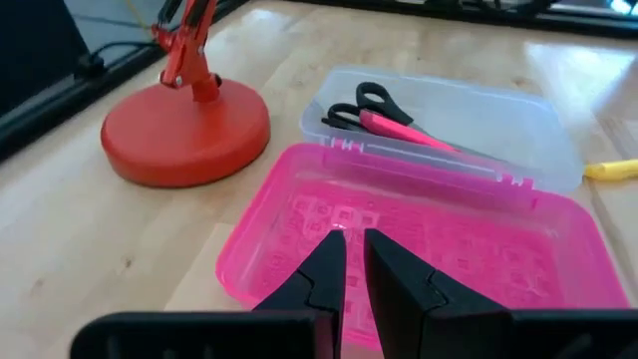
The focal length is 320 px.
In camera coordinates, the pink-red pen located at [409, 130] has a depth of 28.4 cm.
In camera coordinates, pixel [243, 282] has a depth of 20.1 cm.
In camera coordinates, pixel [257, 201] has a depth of 23.2 cm.
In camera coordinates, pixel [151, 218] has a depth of 23.7 cm.
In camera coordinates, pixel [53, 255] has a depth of 21.2 cm.
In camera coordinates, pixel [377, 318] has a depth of 9.0 cm.
